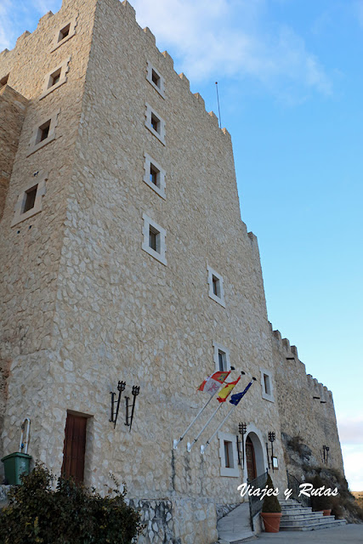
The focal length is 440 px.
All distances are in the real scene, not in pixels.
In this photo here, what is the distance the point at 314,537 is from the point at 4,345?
8.06m

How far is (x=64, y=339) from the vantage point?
27.0ft

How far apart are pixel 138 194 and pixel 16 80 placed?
6.91 m

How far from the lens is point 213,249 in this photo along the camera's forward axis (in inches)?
613

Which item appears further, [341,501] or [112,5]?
[341,501]

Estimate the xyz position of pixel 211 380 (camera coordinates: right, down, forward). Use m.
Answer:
(0.72, 2.62, 10.52)

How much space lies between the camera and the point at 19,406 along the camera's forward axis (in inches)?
307

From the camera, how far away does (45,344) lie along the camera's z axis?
315 inches

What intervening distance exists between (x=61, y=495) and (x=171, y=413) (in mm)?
5079

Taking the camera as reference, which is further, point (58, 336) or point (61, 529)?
point (58, 336)

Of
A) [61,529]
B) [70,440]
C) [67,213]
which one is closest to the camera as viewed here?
[61,529]

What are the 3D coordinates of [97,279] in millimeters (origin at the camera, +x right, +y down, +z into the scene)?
(-1845, 158, 9555)

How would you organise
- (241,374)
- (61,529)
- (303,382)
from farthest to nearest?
(303,382), (241,374), (61,529)

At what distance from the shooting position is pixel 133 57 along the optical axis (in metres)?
14.4

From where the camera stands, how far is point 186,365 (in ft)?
38.2

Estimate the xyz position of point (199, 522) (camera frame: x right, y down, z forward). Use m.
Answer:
(0.35, 4.95, 8.62)

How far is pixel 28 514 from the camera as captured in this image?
17.0 ft

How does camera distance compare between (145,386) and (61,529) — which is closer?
(61,529)

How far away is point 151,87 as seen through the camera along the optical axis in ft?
49.3

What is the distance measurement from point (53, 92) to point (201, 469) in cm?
1106

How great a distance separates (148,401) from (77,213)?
4.50 m

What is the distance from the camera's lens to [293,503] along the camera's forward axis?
14289 millimetres

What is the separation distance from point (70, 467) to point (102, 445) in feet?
2.38
